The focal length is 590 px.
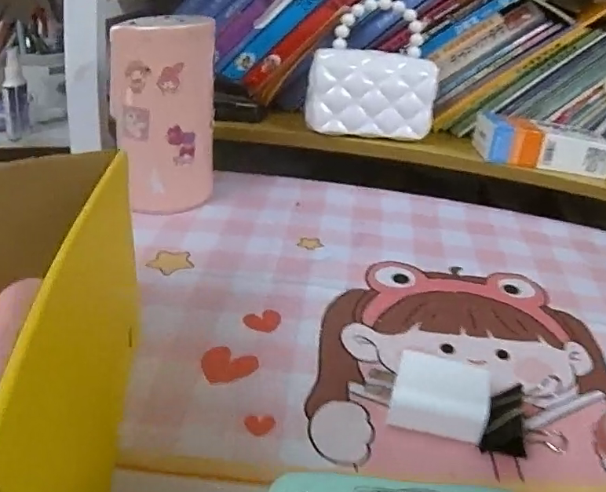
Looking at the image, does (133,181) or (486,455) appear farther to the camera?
(133,181)

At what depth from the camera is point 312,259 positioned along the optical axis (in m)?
0.444

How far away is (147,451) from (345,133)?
0.383 meters

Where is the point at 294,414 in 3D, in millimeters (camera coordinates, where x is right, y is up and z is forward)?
(-5, -88, 301)

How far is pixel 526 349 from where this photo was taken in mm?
362

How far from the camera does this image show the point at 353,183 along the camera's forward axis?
613 millimetres

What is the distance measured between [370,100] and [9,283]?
370 mm

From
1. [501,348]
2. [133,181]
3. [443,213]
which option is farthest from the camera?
[443,213]

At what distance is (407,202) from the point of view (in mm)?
551

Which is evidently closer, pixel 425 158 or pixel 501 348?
pixel 501 348

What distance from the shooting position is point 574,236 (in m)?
0.526

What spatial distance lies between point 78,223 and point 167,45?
0.254 meters

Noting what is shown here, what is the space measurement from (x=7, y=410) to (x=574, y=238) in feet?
1.687

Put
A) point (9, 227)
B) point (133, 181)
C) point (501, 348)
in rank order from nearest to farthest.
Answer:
point (9, 227) → point (501, 348) → point (133, 181)

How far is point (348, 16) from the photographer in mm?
545

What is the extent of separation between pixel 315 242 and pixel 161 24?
21.7 centimetres

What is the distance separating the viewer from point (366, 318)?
0.380 meters

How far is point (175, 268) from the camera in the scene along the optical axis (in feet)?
1.385

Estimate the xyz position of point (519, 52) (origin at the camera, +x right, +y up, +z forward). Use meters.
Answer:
(0.218, 0.216, 0.574)

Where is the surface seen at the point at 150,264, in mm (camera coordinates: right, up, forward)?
(-113, -10, 425)

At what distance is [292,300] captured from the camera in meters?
0.394

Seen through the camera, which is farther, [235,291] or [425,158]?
[425,158]

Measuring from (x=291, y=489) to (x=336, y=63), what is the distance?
18.77 inches
